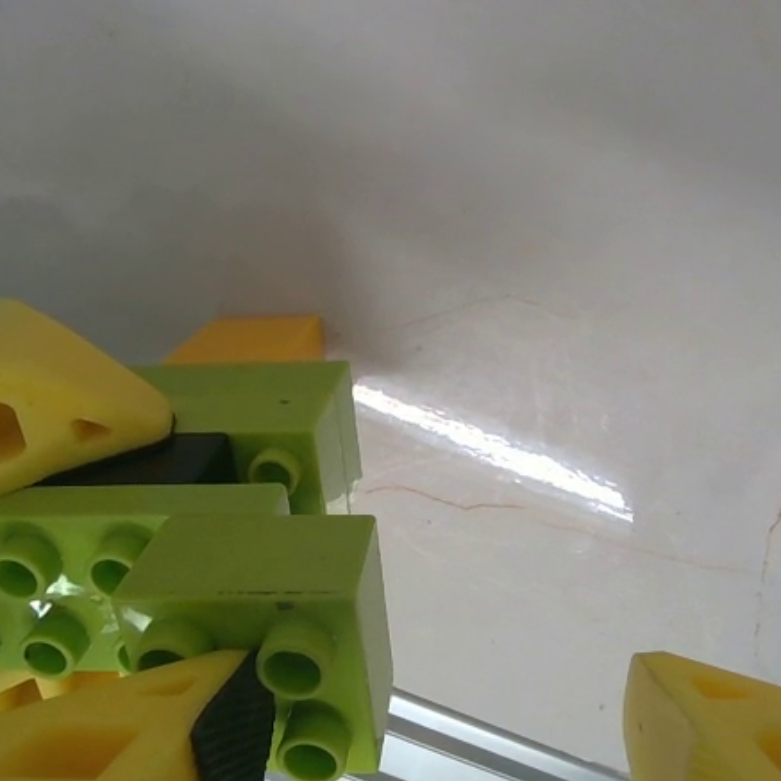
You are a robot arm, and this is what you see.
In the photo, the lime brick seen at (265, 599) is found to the left of the gripper.
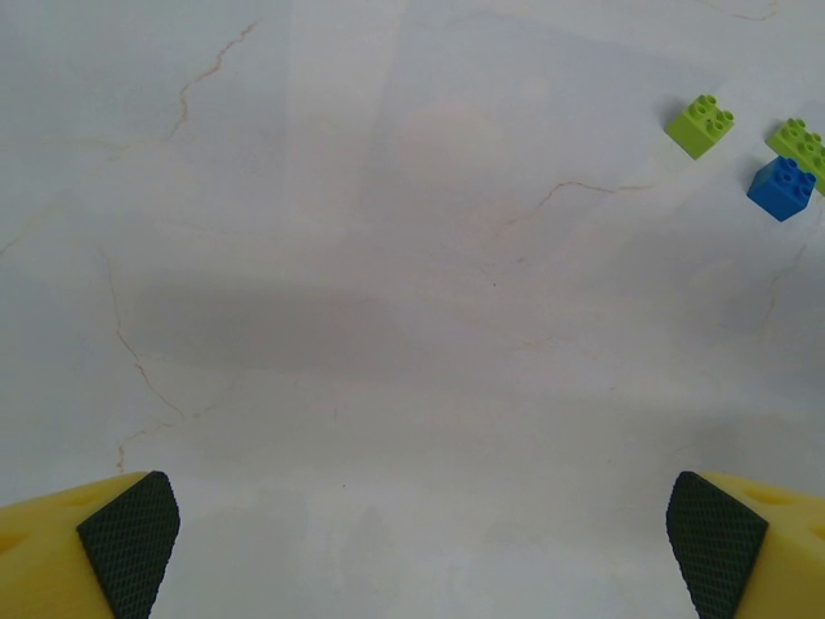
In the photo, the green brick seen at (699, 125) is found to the right of the gripper.
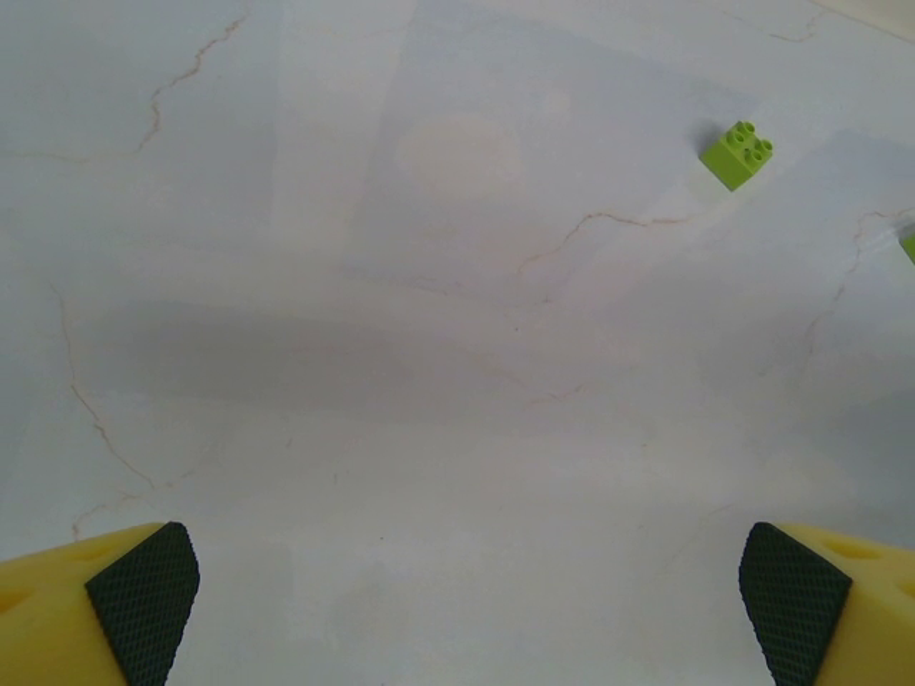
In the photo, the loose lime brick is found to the right of the gripper.
